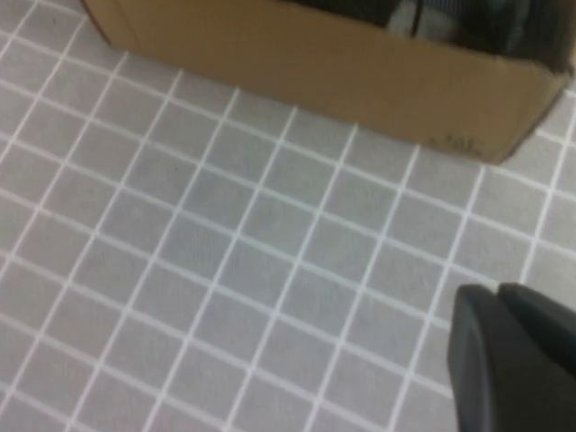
Taking depth into account, point (388, 385) and point (386, 178) are 145 millimetres apart.
The z-distance from the camera to point (388, 385) is 360 millimetres.
The depth of point (519, 330) is 85 millimetres.
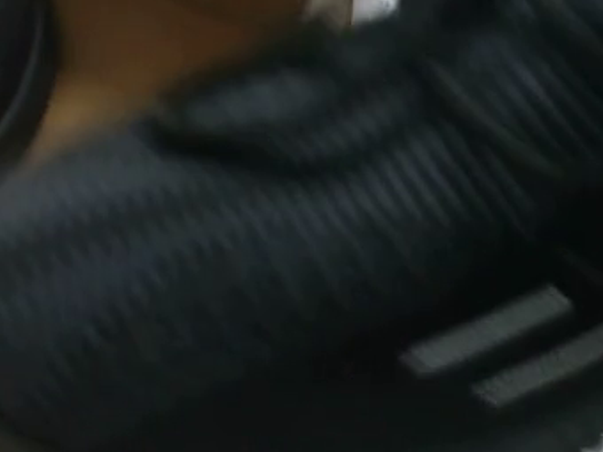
Taking depth into account, point (133, 350) and point (467, 266) are 49 millimetres apart.
The z-distance from the camera to point (467, 266) is 154 millimetres.
The depth of point (80, 123) is 448 millimetres.
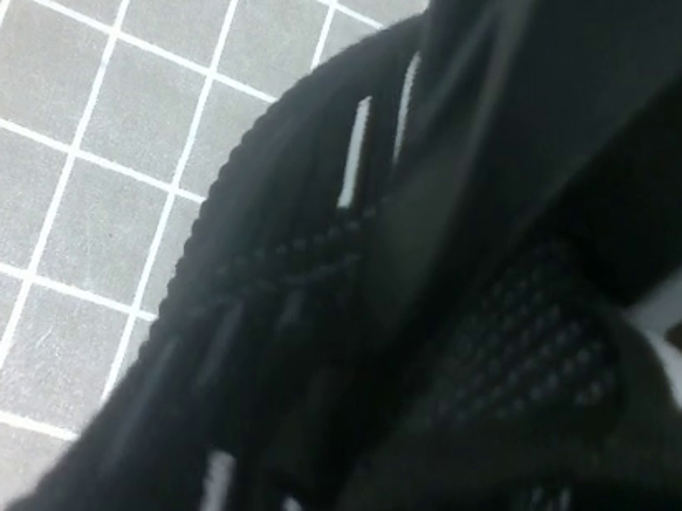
Taking depth into account, point (65, 19) and point (121, 225) are 78 millimetres apart.
The z-distance from the camera to point (207, 10) is 381 millimetres.
The depth of point (60, 90) is 354 millimetres.
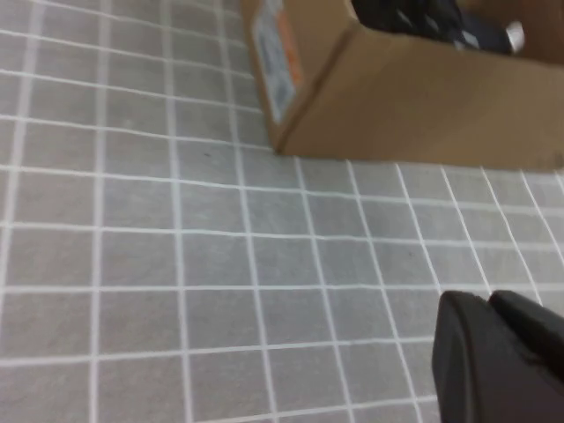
Taking depth into account, point (427, 285) and point (62, 200) are 256 millimetres apart.
The z-distance from the camera to point (432, 55) is 335 millimetres.
The depth of point (382, 14) is 443 millimetres.
